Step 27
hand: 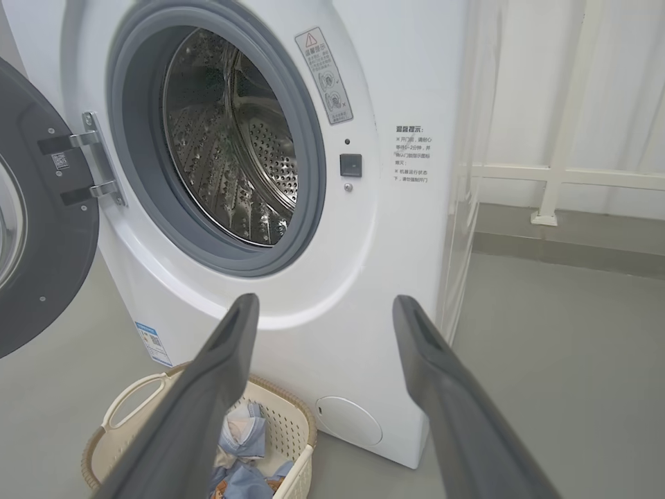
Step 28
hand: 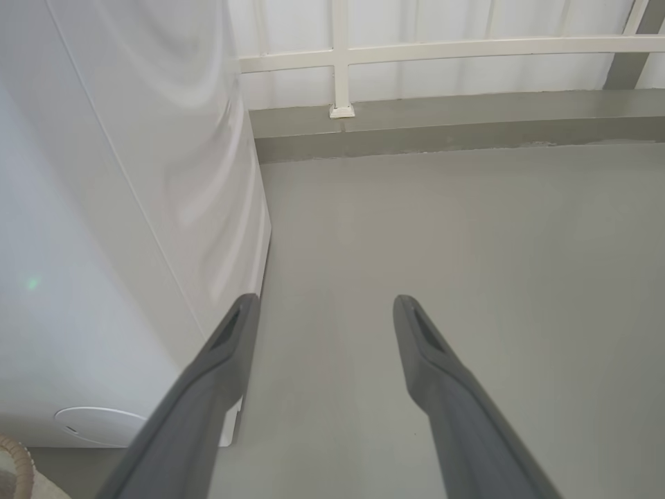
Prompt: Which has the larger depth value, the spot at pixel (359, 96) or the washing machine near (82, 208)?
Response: It would be the spot at pixel (359, 96).

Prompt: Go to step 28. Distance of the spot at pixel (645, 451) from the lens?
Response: About 36.8 centimeters from the camera.

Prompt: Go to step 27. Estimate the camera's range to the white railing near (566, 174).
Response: Close to 105.2 centimeters.

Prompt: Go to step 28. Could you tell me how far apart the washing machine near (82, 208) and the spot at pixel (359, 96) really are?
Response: Just about 110.8 centimeters.

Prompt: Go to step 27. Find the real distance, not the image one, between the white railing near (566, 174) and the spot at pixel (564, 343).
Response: About 55.7 centimeters, straight-line.

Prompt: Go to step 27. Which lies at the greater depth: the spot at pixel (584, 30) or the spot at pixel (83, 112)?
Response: The spot at pixel (584, 30) is the farther one.

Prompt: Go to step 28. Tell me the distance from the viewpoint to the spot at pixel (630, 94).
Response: Looks like 109.5 centimeters.

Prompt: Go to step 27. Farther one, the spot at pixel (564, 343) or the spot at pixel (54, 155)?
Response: The farther one is the spot at pixel (564, 343).

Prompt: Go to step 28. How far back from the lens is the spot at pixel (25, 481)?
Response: Estimated at 23.3 centimeters.

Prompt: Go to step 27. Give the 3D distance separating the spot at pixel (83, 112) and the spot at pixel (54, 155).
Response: 7.9 centimeters

